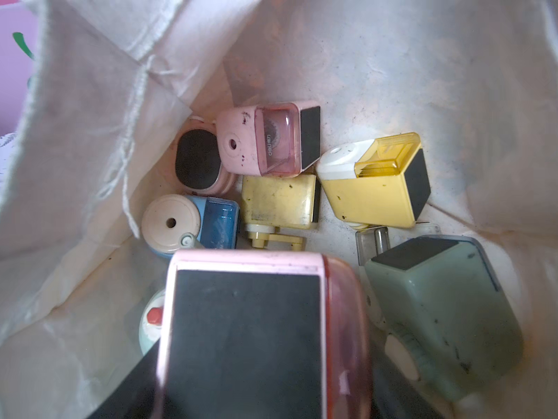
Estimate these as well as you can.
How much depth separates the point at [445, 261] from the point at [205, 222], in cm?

6.0

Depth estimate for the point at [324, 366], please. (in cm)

6.3

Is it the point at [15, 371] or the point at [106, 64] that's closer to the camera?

point at [106, 64]

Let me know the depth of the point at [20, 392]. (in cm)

10.1

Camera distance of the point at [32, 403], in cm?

10.7

